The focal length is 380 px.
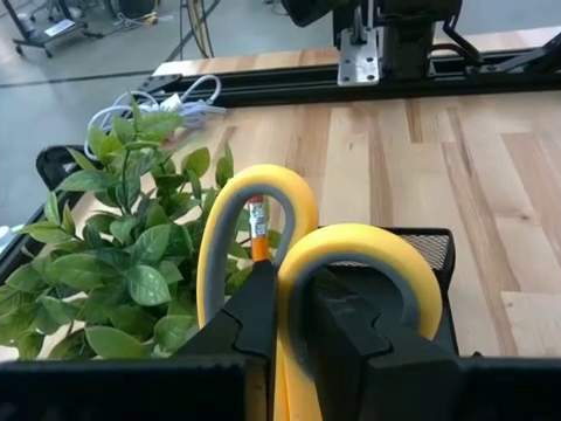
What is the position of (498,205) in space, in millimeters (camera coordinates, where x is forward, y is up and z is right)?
(327, 4, 182)

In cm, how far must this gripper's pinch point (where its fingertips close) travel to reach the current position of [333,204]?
25.1

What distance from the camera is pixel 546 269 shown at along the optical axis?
27.6 cm

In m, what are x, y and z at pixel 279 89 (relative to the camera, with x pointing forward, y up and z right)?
(0.490, 0.156, -0.002)

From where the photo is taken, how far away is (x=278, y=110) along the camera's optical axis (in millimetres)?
498

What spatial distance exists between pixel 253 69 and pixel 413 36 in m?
0.240

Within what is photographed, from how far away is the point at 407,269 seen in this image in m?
0.093

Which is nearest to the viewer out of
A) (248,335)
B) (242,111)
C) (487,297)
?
(248,335)

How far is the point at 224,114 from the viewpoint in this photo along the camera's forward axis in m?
0.507

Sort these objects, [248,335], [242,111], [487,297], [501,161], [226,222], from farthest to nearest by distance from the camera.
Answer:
[242,111], [501,161], [487,297], [226,222], [248,335]

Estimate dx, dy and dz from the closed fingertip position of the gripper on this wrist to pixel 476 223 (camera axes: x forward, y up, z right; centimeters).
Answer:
(20.5, 0.9, 15.5)

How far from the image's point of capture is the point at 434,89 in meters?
0.460

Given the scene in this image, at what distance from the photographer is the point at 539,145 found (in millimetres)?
378

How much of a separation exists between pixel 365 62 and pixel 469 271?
0.305 metres

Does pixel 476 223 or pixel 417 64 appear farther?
pixel 417 64

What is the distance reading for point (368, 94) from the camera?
0.472 m

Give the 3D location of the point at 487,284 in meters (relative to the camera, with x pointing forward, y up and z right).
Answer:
(0.272, -0.052, 0.145)

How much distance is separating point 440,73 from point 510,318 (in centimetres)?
32.0

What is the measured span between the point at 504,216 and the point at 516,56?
0.854 feet

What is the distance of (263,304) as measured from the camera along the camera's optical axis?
77 millimetres

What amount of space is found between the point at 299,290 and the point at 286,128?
387 mm

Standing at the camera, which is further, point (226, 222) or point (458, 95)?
point (458, 95)

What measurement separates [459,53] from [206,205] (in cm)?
39.1

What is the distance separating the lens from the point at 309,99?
492 mm

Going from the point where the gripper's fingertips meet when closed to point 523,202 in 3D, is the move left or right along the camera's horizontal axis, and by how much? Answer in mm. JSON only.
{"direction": "right", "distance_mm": 199}

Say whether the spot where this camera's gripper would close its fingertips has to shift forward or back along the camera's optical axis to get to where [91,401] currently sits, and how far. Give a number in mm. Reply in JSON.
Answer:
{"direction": "back", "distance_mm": 76}
